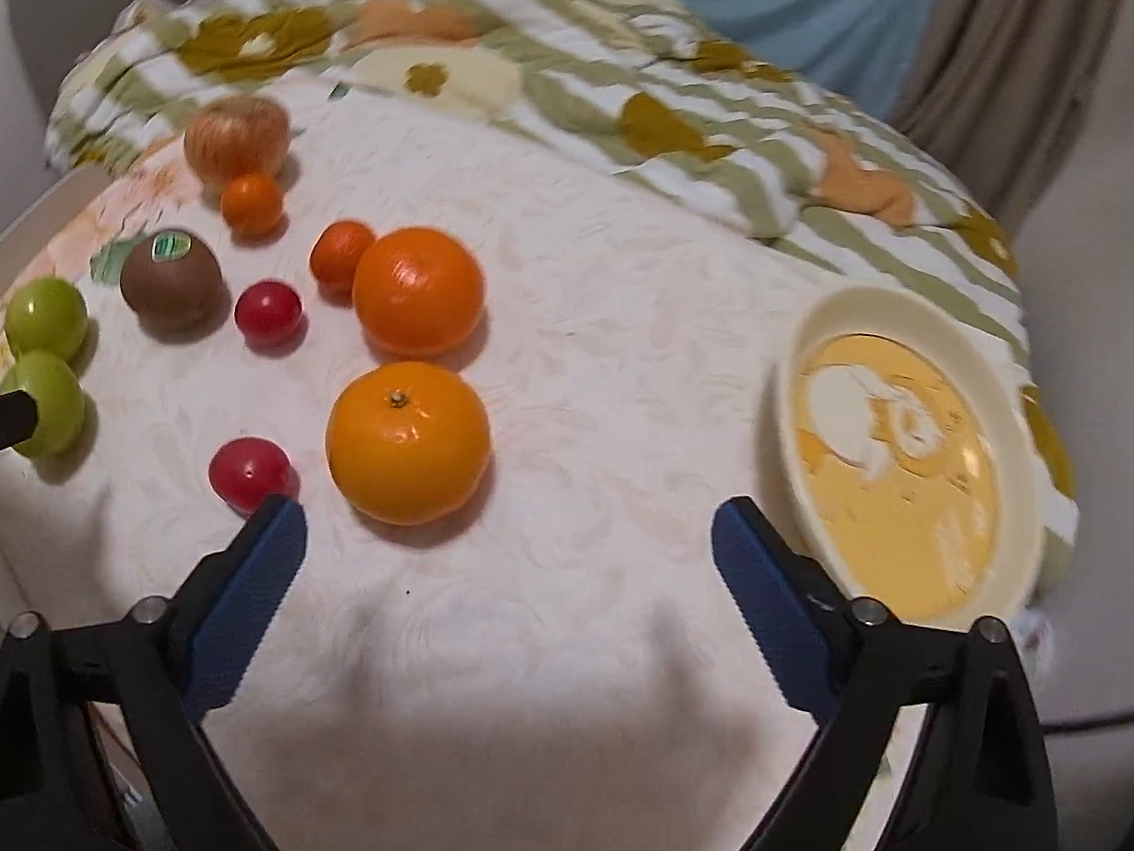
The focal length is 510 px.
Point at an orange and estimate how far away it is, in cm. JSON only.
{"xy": [410, 442], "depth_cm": 15.7}
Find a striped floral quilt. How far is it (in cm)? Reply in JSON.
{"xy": [505, 42], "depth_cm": 78.6}
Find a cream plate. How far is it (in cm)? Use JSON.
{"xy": [912, 458], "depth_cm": 20.0}
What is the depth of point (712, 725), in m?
0.14
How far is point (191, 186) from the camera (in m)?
0.30
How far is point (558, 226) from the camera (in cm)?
28.0
